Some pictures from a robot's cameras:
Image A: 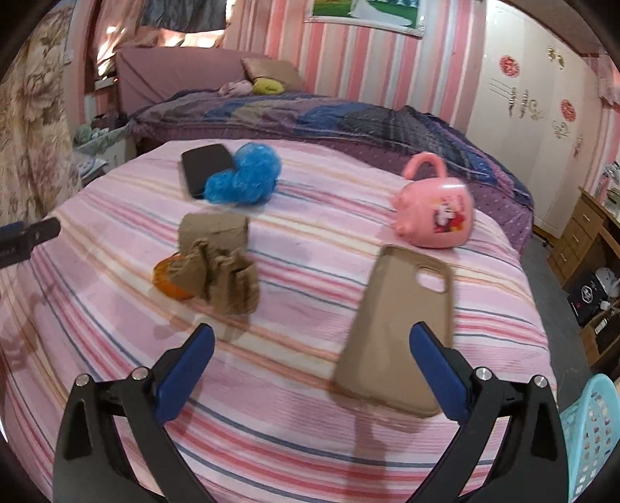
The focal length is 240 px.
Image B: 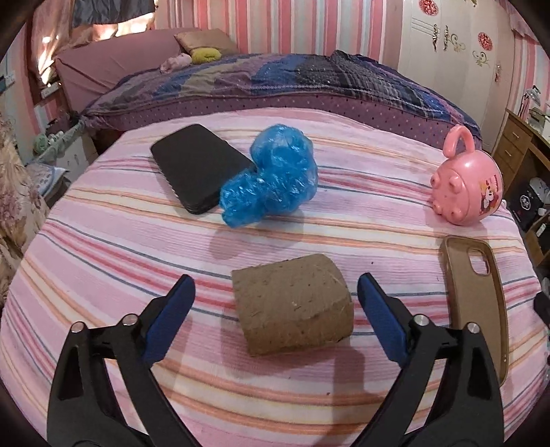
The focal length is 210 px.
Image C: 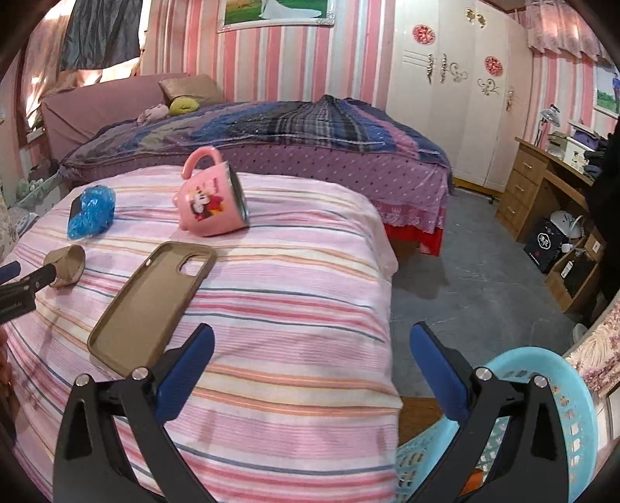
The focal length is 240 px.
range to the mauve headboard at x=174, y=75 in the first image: 117 centimeters
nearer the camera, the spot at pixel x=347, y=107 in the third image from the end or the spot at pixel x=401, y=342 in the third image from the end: the spot at pixel x=401, y=342 in the third image from the end
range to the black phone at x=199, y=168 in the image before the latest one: 20 centimeters
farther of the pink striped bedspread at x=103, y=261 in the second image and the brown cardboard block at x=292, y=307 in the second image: the pink striped bedspread
